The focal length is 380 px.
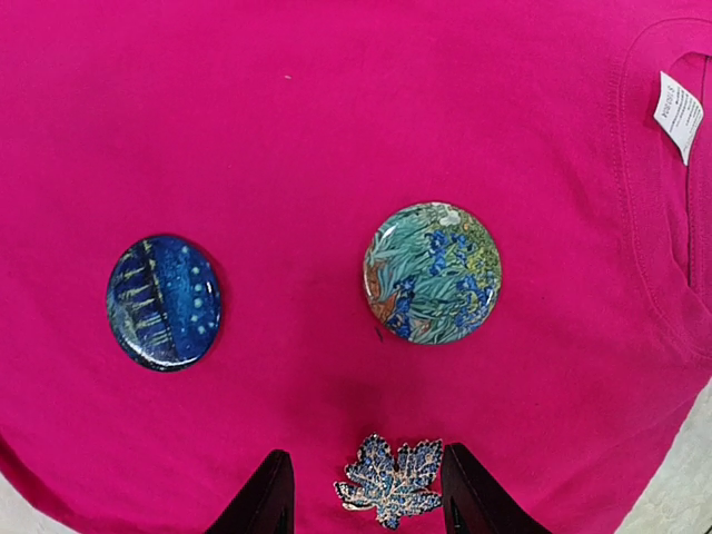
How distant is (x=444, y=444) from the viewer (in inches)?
4.88

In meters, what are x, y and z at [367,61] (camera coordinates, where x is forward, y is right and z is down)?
(0.115, 0.003, -0.069)

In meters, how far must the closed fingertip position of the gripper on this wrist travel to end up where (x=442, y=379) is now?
0.042

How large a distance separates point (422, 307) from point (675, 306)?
118 millimetres

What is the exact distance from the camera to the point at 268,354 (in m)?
0.119

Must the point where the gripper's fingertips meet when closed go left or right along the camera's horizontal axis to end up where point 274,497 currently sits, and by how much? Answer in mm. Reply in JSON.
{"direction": "left", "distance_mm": 20}

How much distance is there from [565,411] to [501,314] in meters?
0.052

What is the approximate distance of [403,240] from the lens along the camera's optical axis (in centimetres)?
11.6

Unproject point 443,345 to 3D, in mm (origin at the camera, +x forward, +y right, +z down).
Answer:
(121, 28, 26)

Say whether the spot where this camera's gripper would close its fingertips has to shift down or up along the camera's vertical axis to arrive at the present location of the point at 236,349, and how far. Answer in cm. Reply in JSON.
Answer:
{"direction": "up", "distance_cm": 2.5}

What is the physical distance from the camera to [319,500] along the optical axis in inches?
4.81

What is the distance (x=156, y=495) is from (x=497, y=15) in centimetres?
23.2

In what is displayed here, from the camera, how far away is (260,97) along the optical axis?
11.5 centimetres

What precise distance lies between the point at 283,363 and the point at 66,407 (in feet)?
0.324

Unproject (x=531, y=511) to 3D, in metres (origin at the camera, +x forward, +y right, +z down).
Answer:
(0.128, 0.074, 0.105)

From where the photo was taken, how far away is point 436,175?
11.9 centimetres

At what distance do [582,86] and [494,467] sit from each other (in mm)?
152

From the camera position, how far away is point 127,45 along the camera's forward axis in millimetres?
111

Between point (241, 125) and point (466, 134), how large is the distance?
75 mm

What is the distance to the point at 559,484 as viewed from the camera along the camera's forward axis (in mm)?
129

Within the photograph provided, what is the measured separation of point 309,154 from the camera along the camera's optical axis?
117 millimetres

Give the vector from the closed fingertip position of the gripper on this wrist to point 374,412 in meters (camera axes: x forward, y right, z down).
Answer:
(0.028, 0.004, -0.004)
